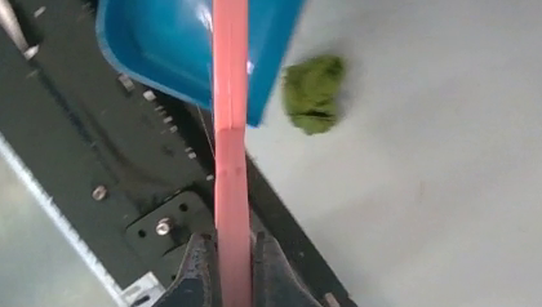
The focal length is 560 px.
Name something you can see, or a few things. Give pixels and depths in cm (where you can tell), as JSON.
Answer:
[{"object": "olive scrap", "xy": [316, 93], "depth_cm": 32.6}, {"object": "pink brush", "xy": [229, 65]}]

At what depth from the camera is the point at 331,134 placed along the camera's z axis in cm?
35.1

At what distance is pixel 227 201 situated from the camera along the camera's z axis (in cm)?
12.9

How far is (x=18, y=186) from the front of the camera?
40.7 cm

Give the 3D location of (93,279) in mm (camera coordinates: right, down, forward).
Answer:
(-137, 97, 419)

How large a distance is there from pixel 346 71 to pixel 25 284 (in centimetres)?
30.5

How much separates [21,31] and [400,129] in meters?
0.257

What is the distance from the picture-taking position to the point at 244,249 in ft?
0.396

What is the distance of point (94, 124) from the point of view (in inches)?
14.92

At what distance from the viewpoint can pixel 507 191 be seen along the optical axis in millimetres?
339

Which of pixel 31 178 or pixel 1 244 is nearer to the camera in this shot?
pixel 31 178

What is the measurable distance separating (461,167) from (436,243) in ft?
0.174

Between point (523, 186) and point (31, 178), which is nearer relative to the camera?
point (523, 186)

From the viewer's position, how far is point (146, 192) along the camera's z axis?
1.266 feet

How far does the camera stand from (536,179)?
0.333 m

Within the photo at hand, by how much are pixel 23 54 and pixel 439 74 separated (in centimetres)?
26.9

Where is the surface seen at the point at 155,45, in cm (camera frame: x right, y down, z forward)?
(-7.3, -6.8, 35.1)

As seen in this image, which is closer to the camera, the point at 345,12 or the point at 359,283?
the point at 345,12
